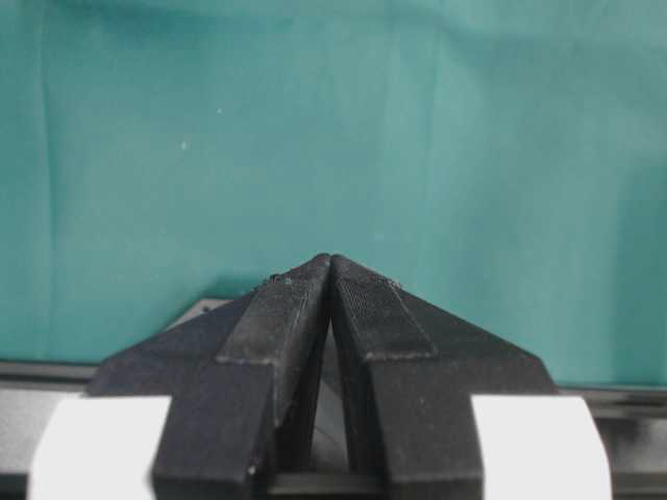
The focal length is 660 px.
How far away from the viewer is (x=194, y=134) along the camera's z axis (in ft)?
1.393

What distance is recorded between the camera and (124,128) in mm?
422

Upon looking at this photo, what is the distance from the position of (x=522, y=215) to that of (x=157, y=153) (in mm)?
243

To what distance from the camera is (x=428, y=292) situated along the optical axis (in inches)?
17.71

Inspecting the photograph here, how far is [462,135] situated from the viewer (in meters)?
0.432

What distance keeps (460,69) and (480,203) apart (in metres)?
0.088

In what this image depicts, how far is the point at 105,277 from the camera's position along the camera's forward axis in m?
0.439

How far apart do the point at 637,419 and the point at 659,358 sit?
0.150 feet

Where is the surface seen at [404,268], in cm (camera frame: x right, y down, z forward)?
(5.6, 1.6, 44.6)

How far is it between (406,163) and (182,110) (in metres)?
0.148

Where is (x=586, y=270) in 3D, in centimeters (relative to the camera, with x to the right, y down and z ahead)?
(18.0, 1.7, 45.2)

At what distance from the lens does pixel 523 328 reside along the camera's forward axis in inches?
18.01

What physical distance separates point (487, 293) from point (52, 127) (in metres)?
0.305

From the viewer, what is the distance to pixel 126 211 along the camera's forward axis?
1.416 feet

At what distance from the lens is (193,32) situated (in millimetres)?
413

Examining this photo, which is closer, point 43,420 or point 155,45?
point 155,45

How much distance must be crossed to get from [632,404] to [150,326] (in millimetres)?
339

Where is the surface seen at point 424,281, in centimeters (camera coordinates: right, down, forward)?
(7.0, 2.5, 44.8)

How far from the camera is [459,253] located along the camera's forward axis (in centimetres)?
44.6
